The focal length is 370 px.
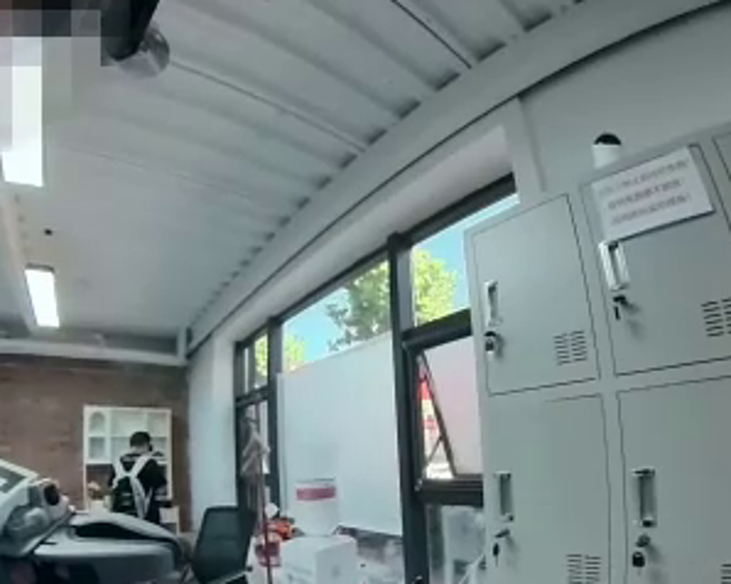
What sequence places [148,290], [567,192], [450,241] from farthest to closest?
[148,290]
[450,241]
[567,192]

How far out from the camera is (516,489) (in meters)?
0.689

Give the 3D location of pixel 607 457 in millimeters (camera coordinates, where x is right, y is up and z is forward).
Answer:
(464, -292, 570)

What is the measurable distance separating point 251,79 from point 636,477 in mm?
2150

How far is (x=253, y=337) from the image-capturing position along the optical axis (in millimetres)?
4096

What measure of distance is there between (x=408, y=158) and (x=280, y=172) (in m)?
0.853

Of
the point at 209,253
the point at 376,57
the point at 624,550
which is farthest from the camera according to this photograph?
the point at 209,253

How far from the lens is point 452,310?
6.897 feet

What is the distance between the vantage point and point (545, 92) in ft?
4.995

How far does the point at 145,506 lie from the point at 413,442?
338.1 cm

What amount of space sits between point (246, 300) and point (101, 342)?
7.331 ft

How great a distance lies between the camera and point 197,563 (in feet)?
6.178

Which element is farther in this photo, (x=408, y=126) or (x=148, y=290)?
(x=148, y=290)

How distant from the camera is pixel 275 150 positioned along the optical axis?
2237 mm

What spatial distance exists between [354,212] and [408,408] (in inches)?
49.10

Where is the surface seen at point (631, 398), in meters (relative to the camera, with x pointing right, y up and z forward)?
(0.498, -0.173, 0.573)

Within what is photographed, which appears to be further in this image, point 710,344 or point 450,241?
point 450,241

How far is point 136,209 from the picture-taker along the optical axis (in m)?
2.525

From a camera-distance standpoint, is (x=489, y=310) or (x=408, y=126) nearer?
(x=489, y=310)

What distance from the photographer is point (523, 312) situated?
817 mm

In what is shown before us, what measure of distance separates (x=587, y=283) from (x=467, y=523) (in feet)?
5.495

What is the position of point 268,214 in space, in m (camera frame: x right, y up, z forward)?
(-0.704, 0.578, 2.787)

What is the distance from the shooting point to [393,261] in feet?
7.883
